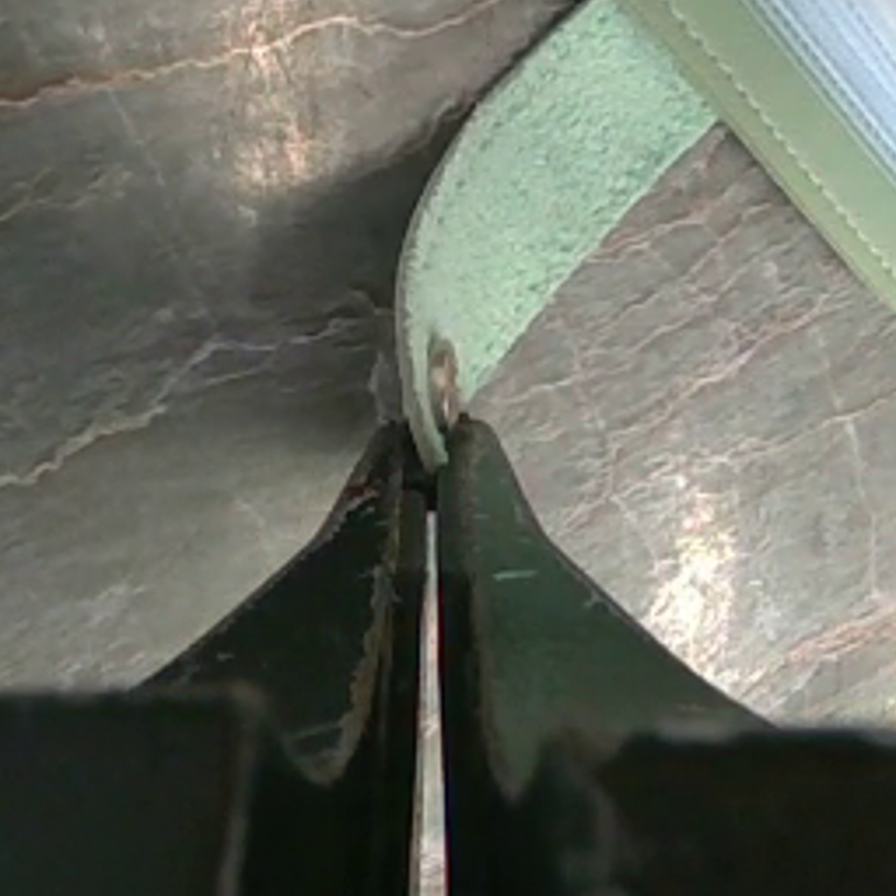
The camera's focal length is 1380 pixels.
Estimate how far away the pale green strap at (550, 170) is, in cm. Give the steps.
True size ≈ 4.4 cm
Edges: (399, 359), (653, 43)
Size in pixels = √((653 - 399)² + (359 - 43)²) = 405 px
Depth = focal length × true size / size in pixels = 1380 × 4.4 / 405 = 15.0 cm
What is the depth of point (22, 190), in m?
0.127
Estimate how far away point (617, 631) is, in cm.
9.0
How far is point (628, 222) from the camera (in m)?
0.157
